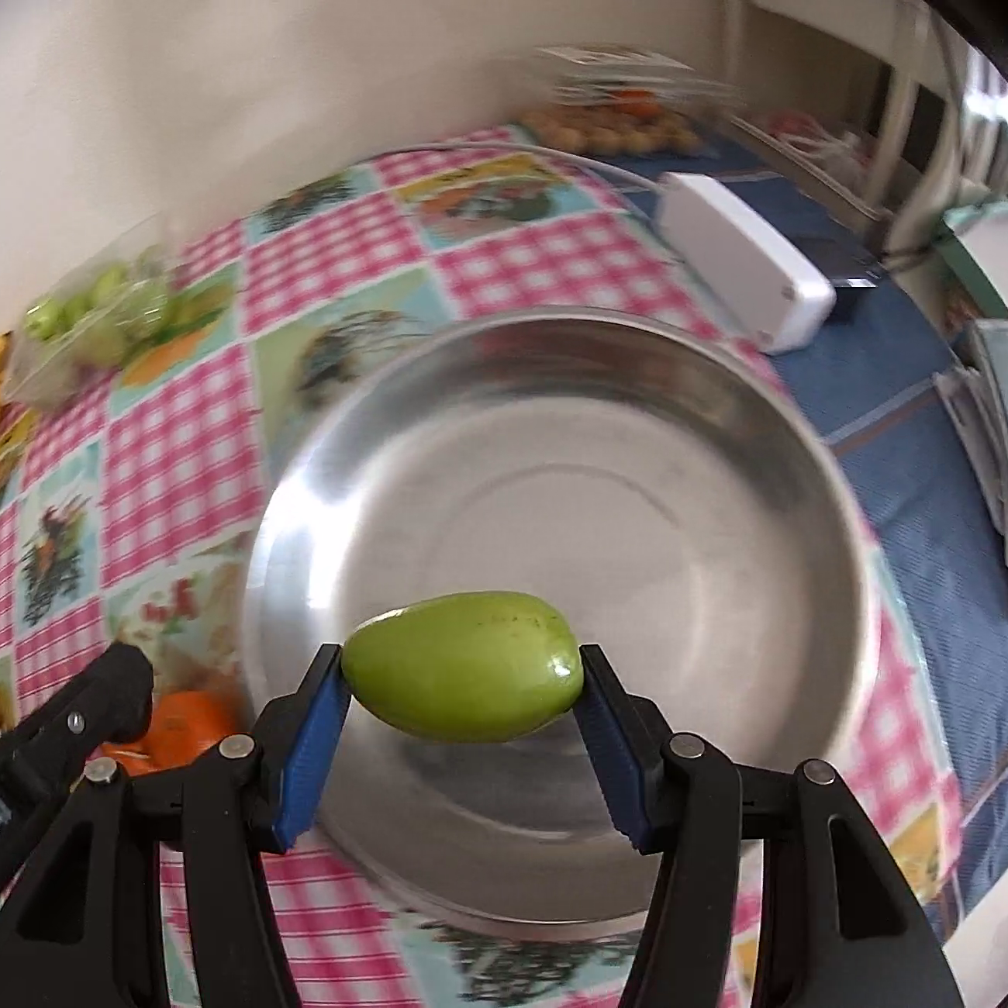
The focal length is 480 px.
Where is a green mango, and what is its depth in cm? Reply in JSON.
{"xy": [473, 666], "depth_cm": 9.7}
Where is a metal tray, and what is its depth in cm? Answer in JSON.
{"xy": [598, 464], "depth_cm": 18.6}
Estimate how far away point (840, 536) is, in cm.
12.9
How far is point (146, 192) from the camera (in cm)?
26.7
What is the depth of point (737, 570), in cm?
16.1
